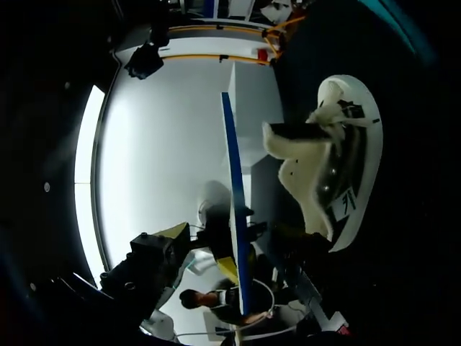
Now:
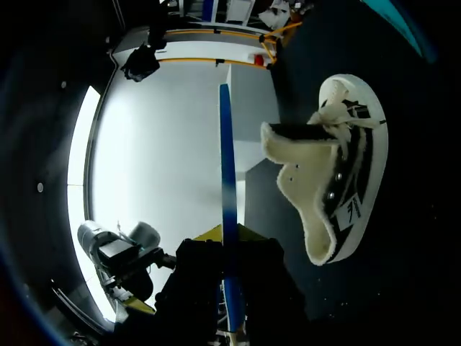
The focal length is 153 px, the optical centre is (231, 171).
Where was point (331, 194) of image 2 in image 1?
[326, 188]
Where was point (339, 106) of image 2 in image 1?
[334, 106]
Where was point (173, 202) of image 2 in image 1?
[180, 197]
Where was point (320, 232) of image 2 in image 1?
[319, 223]
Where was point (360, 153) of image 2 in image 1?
[354, 150]
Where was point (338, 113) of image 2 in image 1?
[333, 113]
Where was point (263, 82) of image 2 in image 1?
[266, 79]
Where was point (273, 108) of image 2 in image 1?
[276, 104]
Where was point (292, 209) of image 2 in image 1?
[293, 201]
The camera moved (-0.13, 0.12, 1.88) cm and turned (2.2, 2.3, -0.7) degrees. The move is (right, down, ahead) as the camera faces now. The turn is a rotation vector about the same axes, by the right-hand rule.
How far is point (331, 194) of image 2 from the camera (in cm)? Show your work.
Match in image 1: (326, 188)
Lens distortion: too large to triangulate
Depth by eye ≈ 11.4 cm
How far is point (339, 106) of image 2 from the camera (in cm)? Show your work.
Match in image 1: (334, 106)
Lens distortion: too large to triangulate
Depth by eye ≈ 11.3 cm
